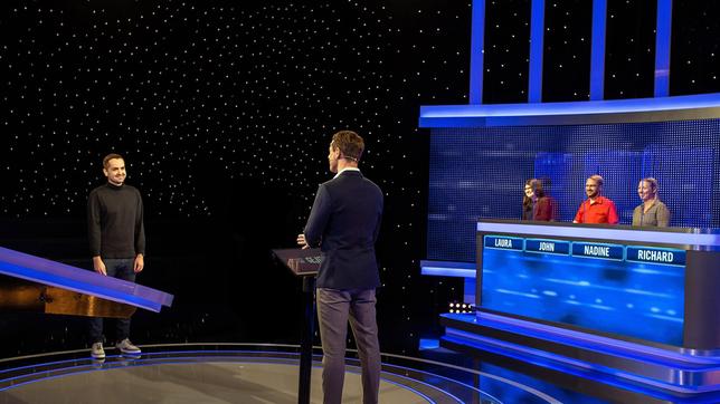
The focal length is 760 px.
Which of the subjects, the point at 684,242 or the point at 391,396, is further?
the point at 684,242

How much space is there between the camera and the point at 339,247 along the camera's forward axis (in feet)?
11.7

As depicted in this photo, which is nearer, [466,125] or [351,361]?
[351,361]

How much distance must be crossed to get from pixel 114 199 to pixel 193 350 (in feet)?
4.27

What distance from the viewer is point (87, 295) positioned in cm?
221

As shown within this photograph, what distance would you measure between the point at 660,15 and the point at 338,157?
586 centimetres

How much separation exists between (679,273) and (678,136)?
286cm

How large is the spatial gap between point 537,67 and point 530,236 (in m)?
2.96

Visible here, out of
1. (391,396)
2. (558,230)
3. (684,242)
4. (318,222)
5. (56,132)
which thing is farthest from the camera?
(56,132)

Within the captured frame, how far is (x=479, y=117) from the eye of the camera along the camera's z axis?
886 centimetres

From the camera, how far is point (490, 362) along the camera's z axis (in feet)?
19.6

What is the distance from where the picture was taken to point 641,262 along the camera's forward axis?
5.64m

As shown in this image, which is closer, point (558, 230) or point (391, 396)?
point (391, 396)

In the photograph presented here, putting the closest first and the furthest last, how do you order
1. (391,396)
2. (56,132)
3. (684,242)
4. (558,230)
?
1. (391,396)
2. (684,242)
3. (558,230)
4. (56,132)

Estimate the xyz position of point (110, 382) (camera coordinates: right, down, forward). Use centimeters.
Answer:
(-154, 111, 469)

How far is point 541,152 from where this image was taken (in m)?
8.62

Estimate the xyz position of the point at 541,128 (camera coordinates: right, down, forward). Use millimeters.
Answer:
(2053, -827, 8617)

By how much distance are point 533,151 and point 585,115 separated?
723 mm

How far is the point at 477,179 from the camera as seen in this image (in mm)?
9008

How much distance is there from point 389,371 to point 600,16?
5.22 m

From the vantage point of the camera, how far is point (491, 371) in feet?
18.2

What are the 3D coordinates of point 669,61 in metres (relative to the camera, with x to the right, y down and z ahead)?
(3.26, -1.48, 8.05)

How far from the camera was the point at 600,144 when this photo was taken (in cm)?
832
